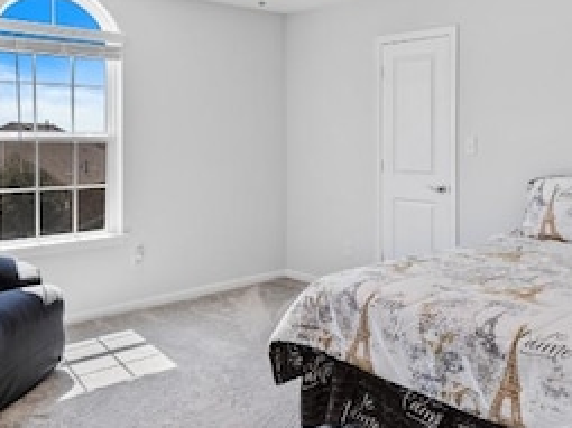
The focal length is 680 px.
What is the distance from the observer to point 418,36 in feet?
15.9

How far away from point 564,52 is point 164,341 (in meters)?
3.08

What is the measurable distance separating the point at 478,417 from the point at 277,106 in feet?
13.0

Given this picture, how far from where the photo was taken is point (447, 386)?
8.10 ft

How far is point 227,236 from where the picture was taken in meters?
5.66

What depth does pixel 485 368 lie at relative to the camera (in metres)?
2.36

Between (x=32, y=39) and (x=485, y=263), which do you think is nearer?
(x=485, y=263)

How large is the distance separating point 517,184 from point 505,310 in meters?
2.12

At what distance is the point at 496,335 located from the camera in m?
2.36

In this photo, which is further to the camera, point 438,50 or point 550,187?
point 438,50

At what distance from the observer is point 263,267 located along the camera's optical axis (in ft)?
19.6

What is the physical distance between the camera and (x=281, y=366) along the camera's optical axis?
122 inches

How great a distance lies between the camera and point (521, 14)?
4.26 metres

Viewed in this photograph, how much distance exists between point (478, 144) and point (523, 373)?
102 inches

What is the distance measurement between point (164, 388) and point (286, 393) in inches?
24.8

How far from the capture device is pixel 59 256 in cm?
468

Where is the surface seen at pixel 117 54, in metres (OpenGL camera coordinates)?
(-1.22, 1.17, -4.81)

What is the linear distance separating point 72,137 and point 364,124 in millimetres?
2212

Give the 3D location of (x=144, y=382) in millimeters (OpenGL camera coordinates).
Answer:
(-748, -873, -3713)

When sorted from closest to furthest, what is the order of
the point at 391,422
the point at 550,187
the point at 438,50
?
1. the point at 391,422
2. the point at 550,187
3. the point at 438,50

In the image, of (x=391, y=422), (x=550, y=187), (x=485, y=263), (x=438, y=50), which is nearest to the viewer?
(x=391, y=422)

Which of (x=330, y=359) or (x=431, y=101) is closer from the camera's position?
(x=330, y=359)

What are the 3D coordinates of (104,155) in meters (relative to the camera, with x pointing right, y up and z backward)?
(-1.34, 0.44, -4.97)
